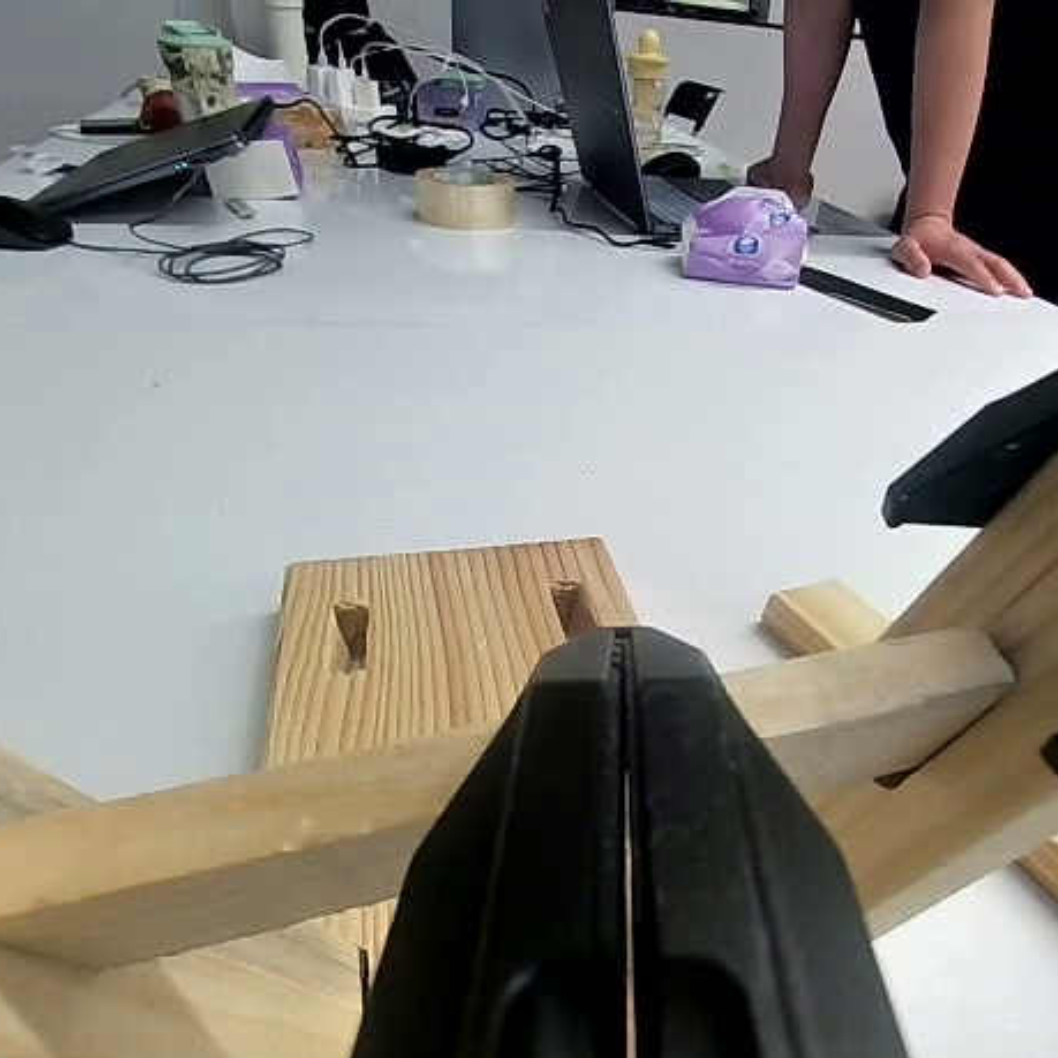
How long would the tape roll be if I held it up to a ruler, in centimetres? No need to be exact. 10
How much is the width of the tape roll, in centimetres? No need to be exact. 6
